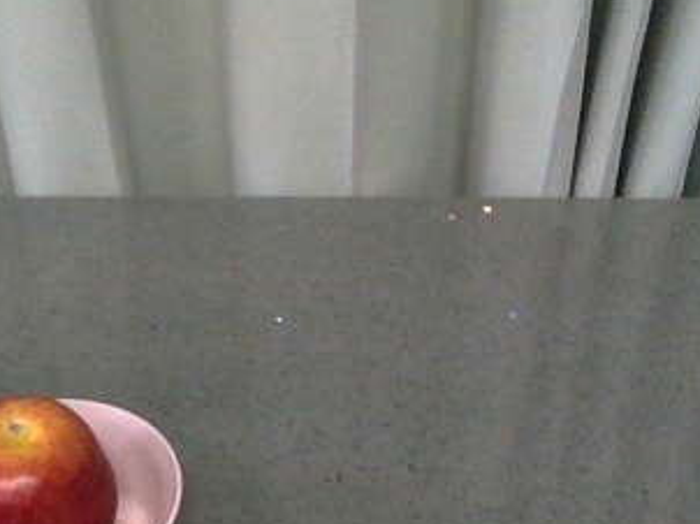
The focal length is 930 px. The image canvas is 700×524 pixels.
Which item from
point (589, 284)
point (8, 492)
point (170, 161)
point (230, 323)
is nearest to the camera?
point (8, 492)

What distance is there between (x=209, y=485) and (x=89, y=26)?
37.2cm

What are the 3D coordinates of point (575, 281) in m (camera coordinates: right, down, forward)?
(0.151, 0.014, 0.635)

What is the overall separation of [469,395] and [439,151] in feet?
0.855

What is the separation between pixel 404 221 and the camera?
0.710 meters

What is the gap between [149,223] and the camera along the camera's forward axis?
69.0cm

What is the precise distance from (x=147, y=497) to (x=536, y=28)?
42.1 centimetres

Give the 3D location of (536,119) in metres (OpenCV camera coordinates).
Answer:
(0.133, -0.101, 0.684)

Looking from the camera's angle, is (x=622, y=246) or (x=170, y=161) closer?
(x=622, y=246)

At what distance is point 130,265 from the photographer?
63.0 cm

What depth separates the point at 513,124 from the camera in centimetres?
69.2

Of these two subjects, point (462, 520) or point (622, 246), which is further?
point (622, 246)

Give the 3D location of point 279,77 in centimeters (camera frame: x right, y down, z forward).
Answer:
(-5.3, -13.4, 68.7)

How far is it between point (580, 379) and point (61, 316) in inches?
12.46

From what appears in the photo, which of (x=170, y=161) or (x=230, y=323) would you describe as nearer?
(x=230, y=323)

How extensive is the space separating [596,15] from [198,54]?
0.935 ft

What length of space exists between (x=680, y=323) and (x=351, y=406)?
22.9cm

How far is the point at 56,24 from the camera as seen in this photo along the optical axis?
25.77 inches

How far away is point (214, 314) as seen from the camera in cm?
57.9

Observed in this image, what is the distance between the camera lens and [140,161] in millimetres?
740

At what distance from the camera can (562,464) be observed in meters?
0.469

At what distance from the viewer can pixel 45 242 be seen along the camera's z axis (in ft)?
2.154

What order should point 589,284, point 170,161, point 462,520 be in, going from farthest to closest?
point 170,161, point 589,284, point 462,520
